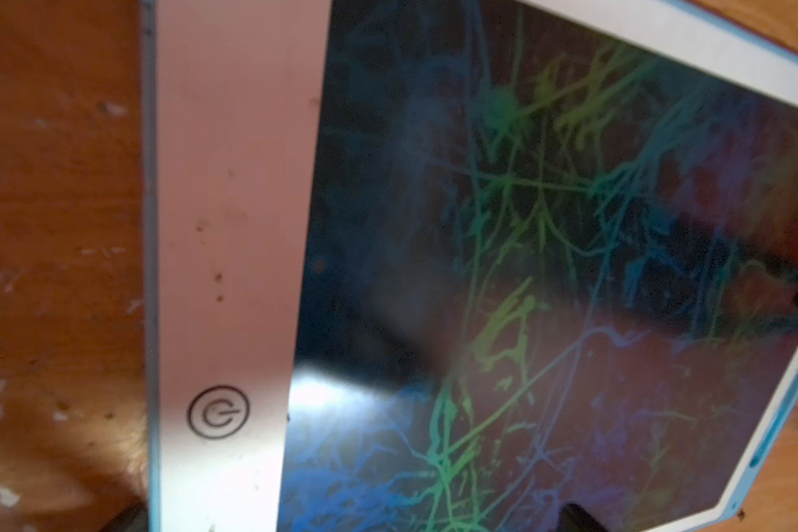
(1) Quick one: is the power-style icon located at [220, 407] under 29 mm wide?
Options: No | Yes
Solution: Yes
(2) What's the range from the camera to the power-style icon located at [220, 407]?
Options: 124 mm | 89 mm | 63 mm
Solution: 89 mm
